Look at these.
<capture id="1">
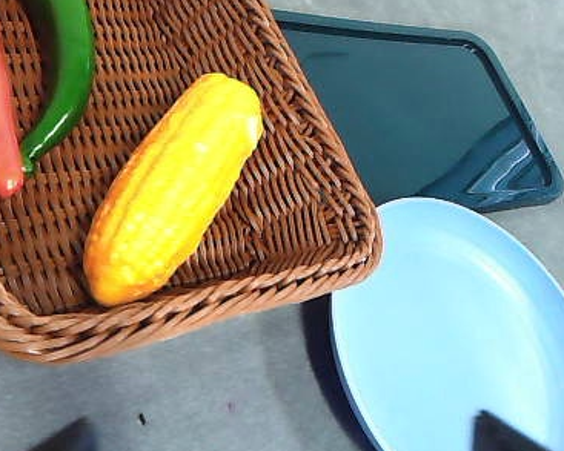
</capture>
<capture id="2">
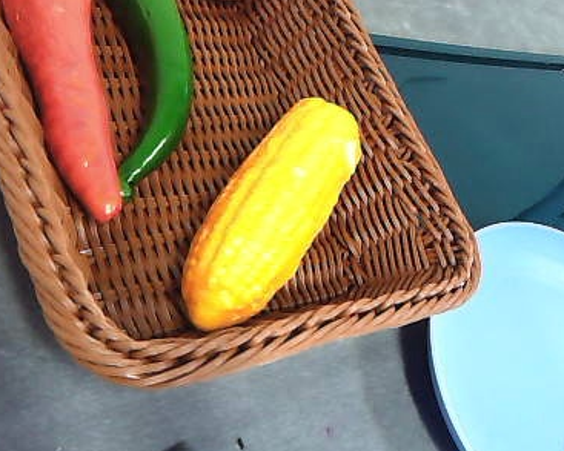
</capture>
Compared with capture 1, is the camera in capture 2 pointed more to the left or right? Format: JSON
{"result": "left"}
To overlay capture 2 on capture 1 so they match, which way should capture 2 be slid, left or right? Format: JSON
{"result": "left"}
